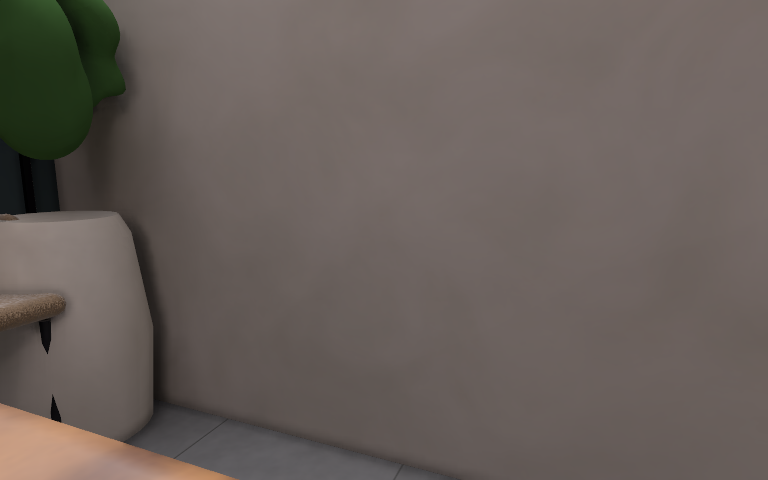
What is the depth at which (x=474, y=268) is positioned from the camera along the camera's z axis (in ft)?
3.67

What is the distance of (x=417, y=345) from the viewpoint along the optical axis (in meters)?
1.21

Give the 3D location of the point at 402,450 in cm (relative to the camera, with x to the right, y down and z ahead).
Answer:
(5.1, 57.5, 127.3)

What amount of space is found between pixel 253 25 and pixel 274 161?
0.36 m

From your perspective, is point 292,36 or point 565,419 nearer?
point 565,419

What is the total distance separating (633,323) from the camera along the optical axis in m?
1.00

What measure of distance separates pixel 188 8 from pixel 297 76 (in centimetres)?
40.9

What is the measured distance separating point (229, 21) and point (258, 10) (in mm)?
98

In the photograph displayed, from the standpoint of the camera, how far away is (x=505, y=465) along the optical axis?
45.90 inches

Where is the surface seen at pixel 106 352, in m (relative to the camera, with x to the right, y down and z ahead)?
(-0.771, 0.312, 1.295)

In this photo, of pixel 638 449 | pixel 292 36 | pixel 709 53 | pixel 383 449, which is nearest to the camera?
pixel 709 53

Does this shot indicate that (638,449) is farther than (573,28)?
Yes

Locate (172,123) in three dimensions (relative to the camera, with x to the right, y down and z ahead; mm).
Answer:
(-636, -351, 1403)

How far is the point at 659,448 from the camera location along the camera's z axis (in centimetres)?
102.3

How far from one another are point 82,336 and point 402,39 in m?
1.14

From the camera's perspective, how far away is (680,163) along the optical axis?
36.49 inches

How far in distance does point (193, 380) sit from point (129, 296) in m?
0.36

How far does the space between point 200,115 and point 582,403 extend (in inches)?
49.95

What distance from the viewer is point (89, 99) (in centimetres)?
127.7

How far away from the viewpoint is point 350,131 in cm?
118.6

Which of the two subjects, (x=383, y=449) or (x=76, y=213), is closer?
(x=383, y=449)

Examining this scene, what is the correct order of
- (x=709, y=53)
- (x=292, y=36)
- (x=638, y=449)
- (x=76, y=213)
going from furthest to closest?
(x=76, y=213)
(x=292, y=36)
(x=638, y=449)
(x=709, y=53)

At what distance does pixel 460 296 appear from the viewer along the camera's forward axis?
3.749ft
